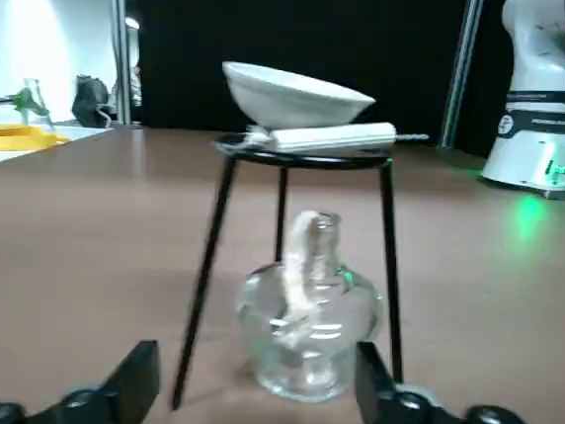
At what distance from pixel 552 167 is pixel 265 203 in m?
0.561

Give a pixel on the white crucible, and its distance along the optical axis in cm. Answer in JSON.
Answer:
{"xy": [292, 93], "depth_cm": 15.3}

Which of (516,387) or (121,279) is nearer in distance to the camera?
(516,387)

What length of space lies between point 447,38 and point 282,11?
54.7 centimetres

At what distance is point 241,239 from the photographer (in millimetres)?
406

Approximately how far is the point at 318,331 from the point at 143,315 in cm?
13.8

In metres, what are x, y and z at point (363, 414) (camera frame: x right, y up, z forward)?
(0.026, -0.066, 0.121)

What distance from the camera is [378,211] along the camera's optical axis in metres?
0.552

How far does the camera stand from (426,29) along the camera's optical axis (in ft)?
4.131

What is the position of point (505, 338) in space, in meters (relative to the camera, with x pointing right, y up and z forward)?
(0.155, -0.088, 0.263)

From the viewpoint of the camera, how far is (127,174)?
2.178 ft

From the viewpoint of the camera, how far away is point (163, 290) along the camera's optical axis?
29.3 cm

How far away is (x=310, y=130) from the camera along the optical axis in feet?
0.502

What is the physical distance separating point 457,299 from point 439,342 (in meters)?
0.071

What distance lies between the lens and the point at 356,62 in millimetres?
1276

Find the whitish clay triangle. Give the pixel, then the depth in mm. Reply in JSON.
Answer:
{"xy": [332, 135], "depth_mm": 154}

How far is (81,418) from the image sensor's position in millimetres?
88

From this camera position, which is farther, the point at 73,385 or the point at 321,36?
the point at 321,36

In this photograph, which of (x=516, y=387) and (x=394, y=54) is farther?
(x=394, y=54)

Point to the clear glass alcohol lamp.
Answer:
[307, 320]

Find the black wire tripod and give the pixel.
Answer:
(204, 270)
